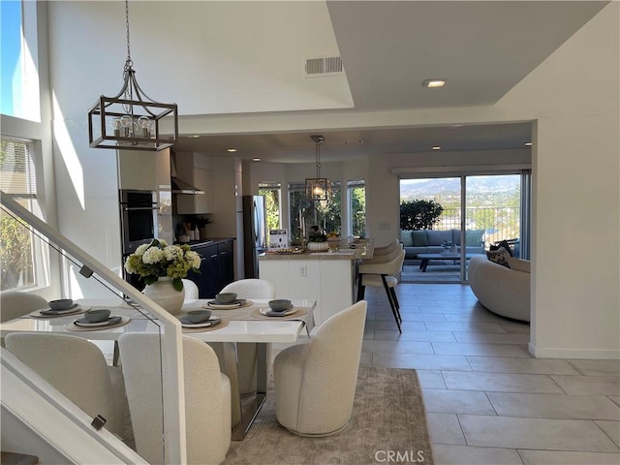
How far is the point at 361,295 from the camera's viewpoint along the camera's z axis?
579 cm

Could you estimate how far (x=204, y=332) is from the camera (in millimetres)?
2609

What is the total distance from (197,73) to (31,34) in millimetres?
1845

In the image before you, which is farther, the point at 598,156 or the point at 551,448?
the point at 598,156

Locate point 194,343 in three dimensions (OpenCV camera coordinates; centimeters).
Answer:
(-57, 55, 224)

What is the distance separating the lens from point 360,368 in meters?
4.16

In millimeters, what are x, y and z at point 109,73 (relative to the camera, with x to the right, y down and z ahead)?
(-2130, -1697, 4828)

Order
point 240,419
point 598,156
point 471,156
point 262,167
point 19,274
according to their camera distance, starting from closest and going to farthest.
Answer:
point 19,274
point 240,419
point 598,156
point 471,156
point 262,167

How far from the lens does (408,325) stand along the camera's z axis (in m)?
5.60

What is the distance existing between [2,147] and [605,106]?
18.9 feet

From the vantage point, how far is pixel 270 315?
2.93m

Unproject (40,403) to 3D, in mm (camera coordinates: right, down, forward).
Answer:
(-1008, 639, 1693)

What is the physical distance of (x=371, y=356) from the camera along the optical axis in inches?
177

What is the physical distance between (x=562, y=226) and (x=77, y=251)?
4.15m

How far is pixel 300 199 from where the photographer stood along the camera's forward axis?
10.7 meters

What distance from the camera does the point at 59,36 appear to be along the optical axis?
16.0 ft

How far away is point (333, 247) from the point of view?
20.1 ft

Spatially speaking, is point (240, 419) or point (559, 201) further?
point (559, 201)

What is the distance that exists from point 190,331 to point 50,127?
3564mm

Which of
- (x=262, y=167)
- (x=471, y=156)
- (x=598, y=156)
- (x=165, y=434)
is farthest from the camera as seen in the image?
(x=262, y=167)

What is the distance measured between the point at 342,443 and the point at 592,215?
317 centimetres

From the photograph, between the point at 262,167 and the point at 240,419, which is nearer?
the point at 240,419

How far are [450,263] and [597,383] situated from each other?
17.6 ft
